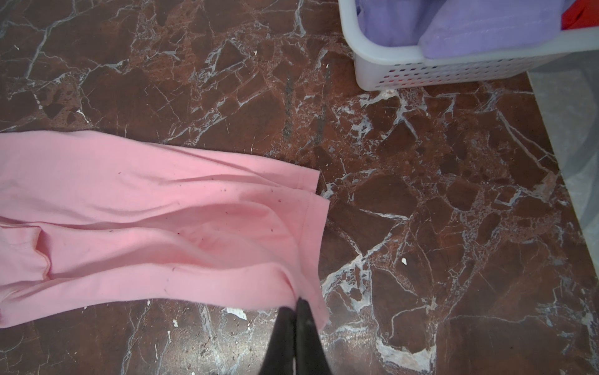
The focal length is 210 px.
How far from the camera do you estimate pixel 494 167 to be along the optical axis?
252 millimetres

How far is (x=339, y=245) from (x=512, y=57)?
0.21 meters

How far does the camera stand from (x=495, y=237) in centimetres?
24.0

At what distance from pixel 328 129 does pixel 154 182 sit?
0.745ft

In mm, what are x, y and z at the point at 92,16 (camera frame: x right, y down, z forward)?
(-306, -248, 324)

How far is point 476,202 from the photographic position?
247mm

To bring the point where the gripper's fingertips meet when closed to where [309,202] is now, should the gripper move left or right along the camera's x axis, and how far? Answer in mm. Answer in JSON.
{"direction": "right", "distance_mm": 22}

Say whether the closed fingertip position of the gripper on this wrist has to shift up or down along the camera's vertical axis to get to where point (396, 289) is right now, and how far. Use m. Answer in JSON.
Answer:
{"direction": "down", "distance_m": 0.056}

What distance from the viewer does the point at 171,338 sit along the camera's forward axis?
0.808ft

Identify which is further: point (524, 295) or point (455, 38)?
point (524, 295)

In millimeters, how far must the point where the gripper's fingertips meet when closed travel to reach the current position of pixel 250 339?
189

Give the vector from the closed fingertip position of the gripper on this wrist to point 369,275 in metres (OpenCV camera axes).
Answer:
(0.090, 0.042, 0.149)

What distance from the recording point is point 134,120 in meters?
0.29

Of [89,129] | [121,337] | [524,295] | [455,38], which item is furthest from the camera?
[89,129]

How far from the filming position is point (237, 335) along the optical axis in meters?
0.24

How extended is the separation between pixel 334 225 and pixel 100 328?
0.30m

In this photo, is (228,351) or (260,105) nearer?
(228,351)

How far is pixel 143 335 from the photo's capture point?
0.25m

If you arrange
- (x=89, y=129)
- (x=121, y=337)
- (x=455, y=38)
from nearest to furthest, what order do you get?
(x=455, y=38) < (x=121, y=337) < (x=89, y=129)

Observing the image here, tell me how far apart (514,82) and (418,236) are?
0.22m

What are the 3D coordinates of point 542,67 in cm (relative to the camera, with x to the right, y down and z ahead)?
(31.4, -14.3, 26.5)

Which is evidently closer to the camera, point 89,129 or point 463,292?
point 463,292

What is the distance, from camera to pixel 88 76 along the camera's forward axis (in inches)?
12.14

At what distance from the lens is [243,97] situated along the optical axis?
28.7 centimetres

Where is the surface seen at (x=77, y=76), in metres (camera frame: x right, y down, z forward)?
(-0.315, -0.155, 0.310)

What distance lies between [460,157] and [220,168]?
296 millimetres

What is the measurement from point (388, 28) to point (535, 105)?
0.702 ft
